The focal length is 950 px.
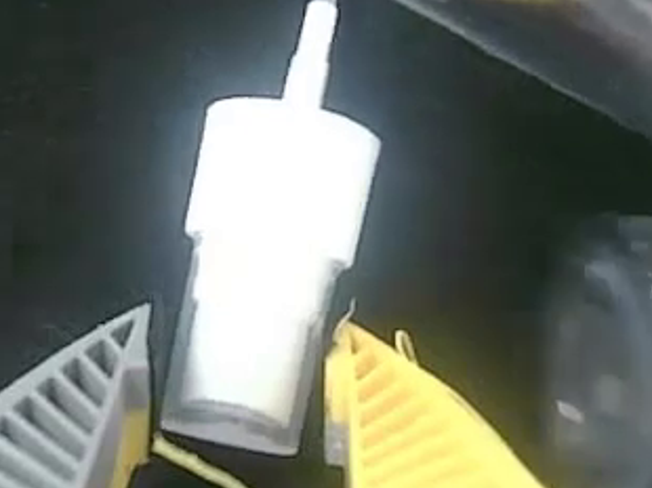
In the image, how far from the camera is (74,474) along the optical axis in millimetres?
97

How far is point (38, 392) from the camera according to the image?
0.11 meters

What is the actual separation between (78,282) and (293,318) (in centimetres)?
3.5

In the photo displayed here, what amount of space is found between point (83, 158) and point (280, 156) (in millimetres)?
35

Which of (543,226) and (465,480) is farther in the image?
(543,226)

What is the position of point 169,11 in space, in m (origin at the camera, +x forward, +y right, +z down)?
(0.136, -0.023, -0.034)

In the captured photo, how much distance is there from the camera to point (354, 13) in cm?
14.0

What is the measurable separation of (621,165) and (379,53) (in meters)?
0.04

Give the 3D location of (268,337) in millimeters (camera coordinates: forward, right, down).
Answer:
(117, -7, 11)

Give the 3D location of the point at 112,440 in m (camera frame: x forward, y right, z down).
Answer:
(0.106, -0.024, 0.022)

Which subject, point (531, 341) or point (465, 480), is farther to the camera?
point (531, 341)

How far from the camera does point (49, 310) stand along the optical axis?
0.13 m

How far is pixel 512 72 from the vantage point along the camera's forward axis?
141 millimetres

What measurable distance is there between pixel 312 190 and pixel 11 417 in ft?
0.14

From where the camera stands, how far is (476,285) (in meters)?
0.14

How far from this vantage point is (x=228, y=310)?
117 millimetres

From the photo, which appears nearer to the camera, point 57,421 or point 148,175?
point 57,421

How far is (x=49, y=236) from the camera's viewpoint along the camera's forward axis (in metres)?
0.13

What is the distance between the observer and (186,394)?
0.12m

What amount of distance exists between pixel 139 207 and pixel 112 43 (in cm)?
2.4
